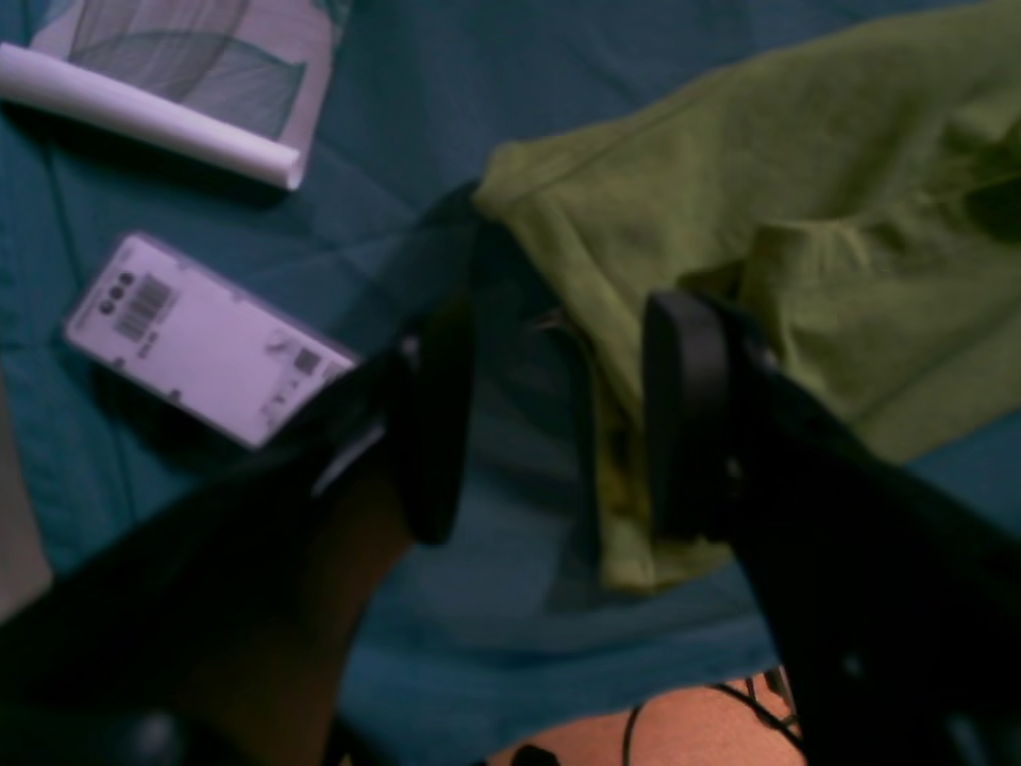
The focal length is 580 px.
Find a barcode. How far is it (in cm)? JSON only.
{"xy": [145, 306], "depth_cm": 21.0}
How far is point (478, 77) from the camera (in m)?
0.23
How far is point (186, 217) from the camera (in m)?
0.23
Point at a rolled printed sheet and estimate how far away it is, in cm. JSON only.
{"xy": [173, 86], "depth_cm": 22.7}
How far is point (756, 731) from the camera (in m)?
0.22
